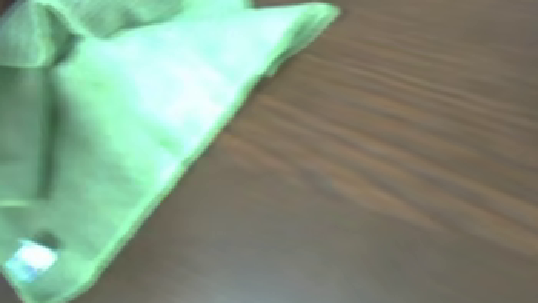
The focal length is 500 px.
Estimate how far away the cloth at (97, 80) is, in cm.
35.5
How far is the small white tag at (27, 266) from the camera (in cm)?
35.4
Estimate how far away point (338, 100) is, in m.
0.332
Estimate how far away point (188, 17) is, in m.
0.360
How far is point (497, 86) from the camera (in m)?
0.311
